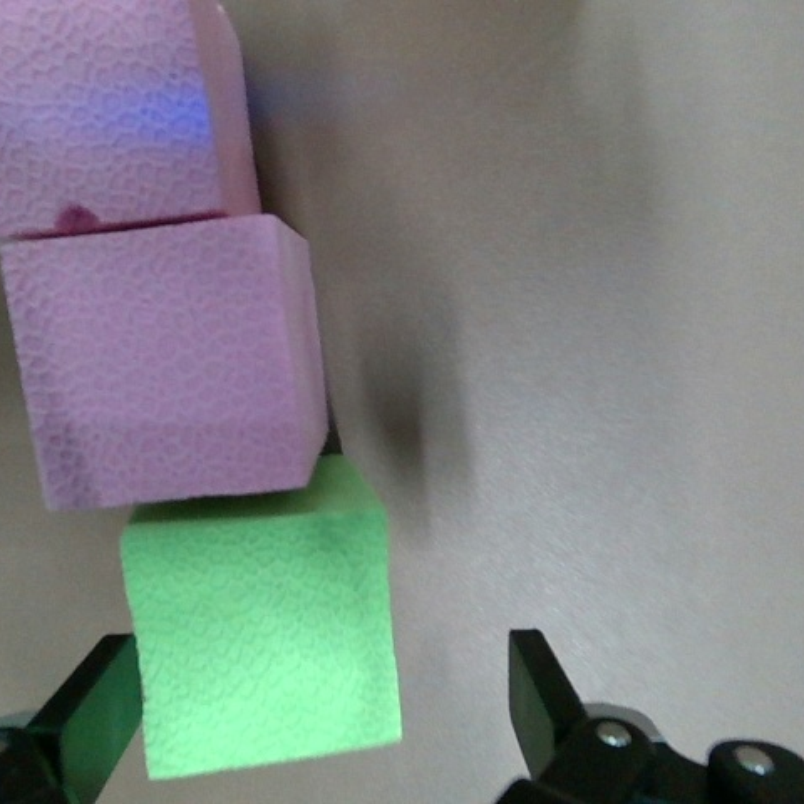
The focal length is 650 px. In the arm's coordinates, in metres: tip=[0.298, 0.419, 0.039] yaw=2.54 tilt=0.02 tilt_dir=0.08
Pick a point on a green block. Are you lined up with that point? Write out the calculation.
Green block: at (263, 645)
Going straight down, the gripper lands at: (324, 640)
Offset right in the image ≈ -0.012 m
Offset up in the image ≈ 0.007 m
Image right, in the arm's axes = (cos(yaw), sin(yaw)) = (cos(2.54), sin(2.54)) = (-0.824, 0.566)
Image up, in the arm's axes = (-sin(yaw), cos(yaw)) = (-0.566, -0.824)
Move = offset right × image right + offset up × image up = -0.012 × (-0.824, 0.566) + 0.007 × (-0.566, -0.824) = (0.006, -0.013) m
Target = tip + move = (0.298, 0.419) + (0.006, -0.013) = (0.304, 0.406) m
Length of the move = √(0.006² + (-0.013)²) = 0.014 m
Lined up (within 0.02 m)? 0.014 < 0.02, so yes
